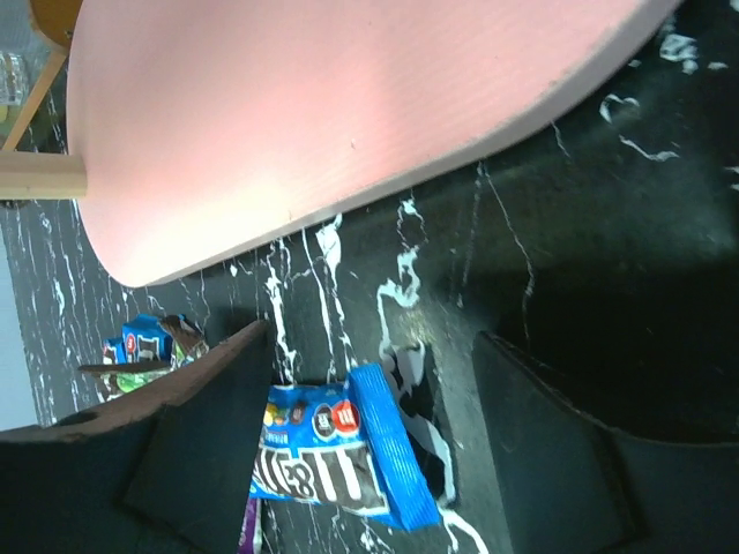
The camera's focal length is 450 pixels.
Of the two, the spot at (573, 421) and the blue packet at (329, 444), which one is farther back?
blue packet at (329, 444)
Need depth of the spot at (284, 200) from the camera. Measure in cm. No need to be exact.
17
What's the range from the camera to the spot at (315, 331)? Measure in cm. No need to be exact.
21
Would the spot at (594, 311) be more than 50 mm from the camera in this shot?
yes
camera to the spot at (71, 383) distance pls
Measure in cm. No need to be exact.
50
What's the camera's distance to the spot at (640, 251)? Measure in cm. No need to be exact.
12
